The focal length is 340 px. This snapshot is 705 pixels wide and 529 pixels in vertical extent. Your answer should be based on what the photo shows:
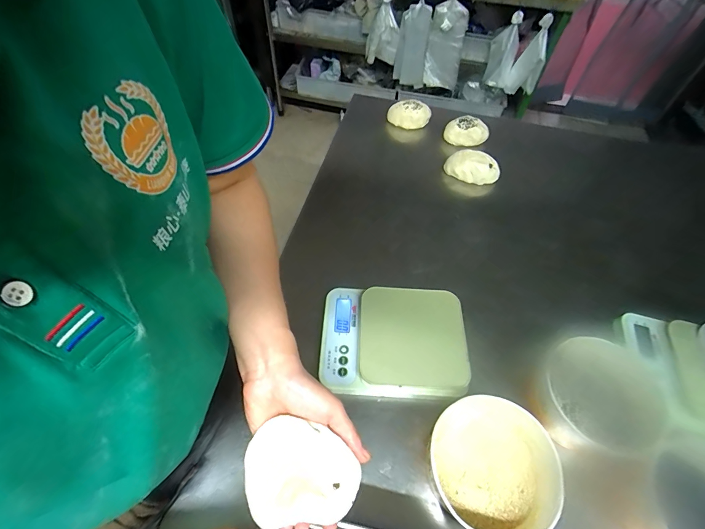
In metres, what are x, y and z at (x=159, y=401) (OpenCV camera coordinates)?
(-0.125, 0.089, 0.223)

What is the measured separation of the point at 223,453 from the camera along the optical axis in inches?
15.85

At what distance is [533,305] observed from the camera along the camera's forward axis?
1.873ft

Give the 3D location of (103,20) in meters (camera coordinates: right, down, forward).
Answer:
(-0.114, -0.112, 0.158)

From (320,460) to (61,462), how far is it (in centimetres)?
18.4

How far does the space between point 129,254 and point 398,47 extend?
78.08 inches

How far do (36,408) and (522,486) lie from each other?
429mm

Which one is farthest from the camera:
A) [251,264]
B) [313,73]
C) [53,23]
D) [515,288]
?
[313,73]

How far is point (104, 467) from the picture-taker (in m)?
0.24

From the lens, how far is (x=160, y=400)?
0.22 meters

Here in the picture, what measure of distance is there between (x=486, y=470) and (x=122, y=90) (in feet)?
1.50

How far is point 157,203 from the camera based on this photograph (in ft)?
0.61

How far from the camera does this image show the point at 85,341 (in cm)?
16.7

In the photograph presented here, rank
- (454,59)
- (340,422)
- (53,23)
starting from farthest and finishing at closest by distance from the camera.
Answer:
(454,59) → (340,422) → (53,23)

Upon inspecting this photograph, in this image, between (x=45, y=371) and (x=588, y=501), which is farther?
(x=588, y=501)

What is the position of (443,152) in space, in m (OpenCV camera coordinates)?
(0.207, -0.254, 0.784)

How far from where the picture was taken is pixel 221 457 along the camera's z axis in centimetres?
40.0

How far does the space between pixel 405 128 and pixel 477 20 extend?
150.7cm

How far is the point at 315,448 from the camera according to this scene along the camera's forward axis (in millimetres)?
304

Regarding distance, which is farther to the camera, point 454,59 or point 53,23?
point 454,59

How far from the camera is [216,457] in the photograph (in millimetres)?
400

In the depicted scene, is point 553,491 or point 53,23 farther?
point 553,491

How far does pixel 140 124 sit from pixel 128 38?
0.129ft
